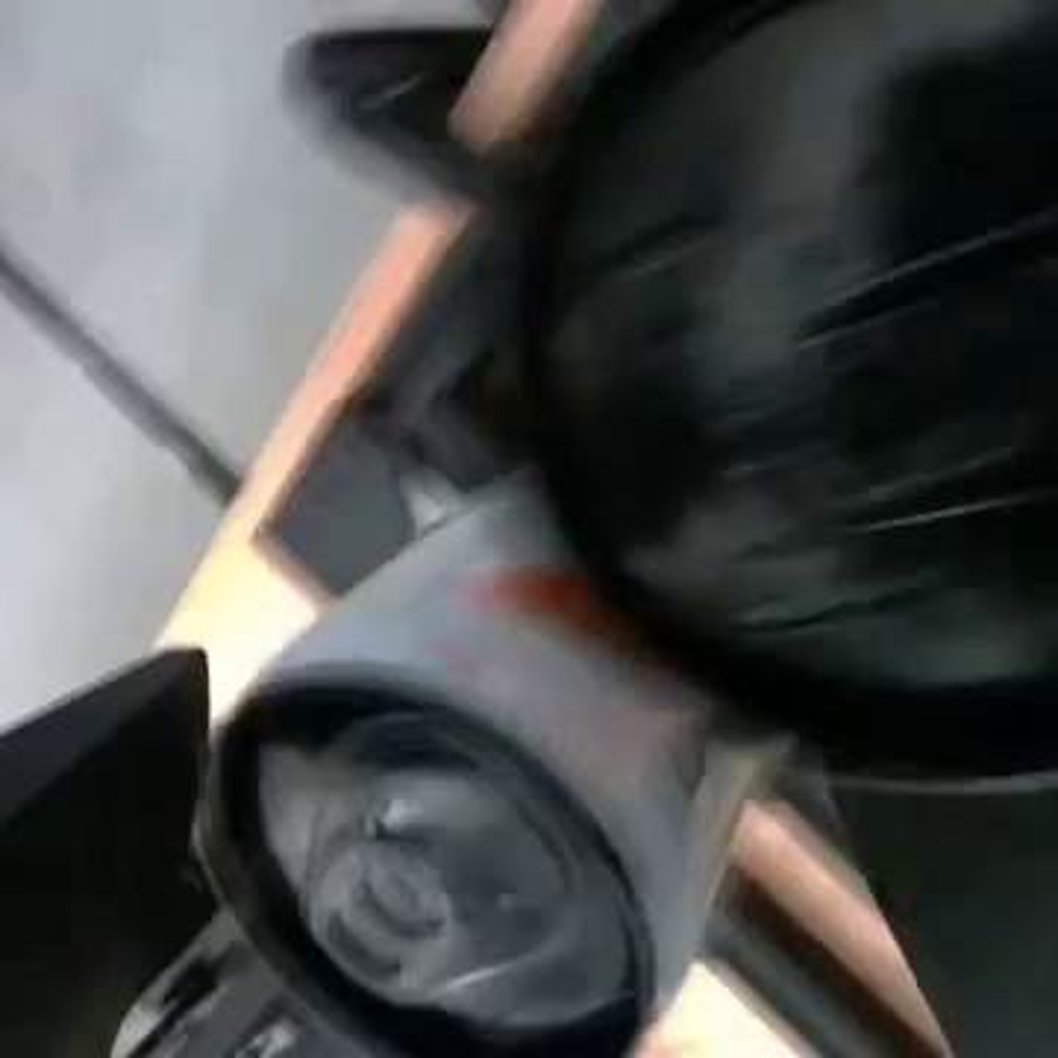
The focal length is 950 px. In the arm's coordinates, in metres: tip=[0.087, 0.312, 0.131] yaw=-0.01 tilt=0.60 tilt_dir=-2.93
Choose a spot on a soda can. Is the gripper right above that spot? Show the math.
Soda can: at (430, 853)
Where the gripper would land: (495, 704)
Gap right in the picture ≈ 0.005 m (measured in the arm's xy plane; from this camera angle, the point appears left of the landing spot)
Gap up in the picture ≈ -0.002 m
Picture right, in the arm's axes = (cos(yaw), sin(yaw)) = (cos(-0.01), sin(-0.01)) = (1.000, -0.010)
Picture up, in the arm's axes = (-sin(yaw), cos(yaw)) = (0.010, 1.000)
Move = gap right × picture right + gap up × picture up = 0.005 × (1.000, -0.010) + (-0.002) × (0.010, 1.000) = (0.005, -0.002) m
Target = tip + move = (0.087, 0.312) + (0.005, -0.002) = (0.092, 0.310) m
Length of the move = √(0.005² + (-0.002)²) = 0.005 m
Lined up (within 0.02 m)? 0.005 < 0.02, so yes
